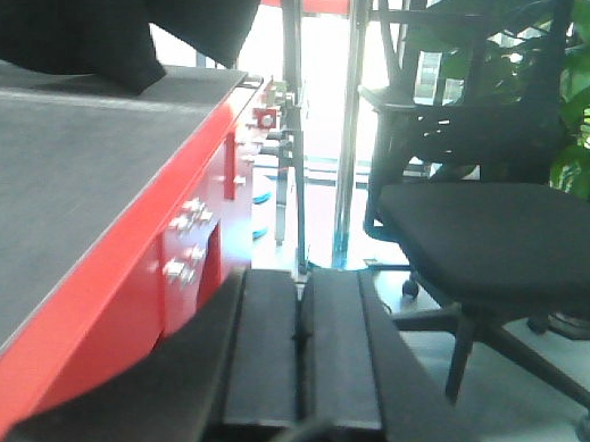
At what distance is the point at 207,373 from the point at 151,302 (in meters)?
0.35

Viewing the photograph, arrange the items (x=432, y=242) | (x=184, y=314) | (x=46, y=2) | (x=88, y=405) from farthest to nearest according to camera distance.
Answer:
1. (x=432, y=242)
2. (x=46, y=2)
3. (x=184, y=314)
4. (x=88, y=405)

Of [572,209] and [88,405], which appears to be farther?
[572,209]

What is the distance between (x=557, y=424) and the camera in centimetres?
128.8

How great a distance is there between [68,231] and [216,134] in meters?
0.27

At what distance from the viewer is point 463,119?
1.36m

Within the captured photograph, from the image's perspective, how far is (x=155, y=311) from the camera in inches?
16.68

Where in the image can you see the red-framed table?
(52,191)

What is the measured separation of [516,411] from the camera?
4.328 feet

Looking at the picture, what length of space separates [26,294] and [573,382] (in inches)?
49.60

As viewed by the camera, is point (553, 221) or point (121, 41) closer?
point (121, 41)

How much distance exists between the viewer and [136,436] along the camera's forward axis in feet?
0.20

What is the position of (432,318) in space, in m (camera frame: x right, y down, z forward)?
(0.337, 0.238, 1.394)

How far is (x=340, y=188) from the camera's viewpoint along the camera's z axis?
5.554ft

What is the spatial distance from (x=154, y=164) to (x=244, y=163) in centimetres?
23.2

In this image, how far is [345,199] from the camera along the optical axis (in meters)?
1.70

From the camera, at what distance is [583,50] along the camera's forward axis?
4.513ft

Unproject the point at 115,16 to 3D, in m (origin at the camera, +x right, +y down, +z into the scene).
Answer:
(-0.224, -0.255, 0.683)
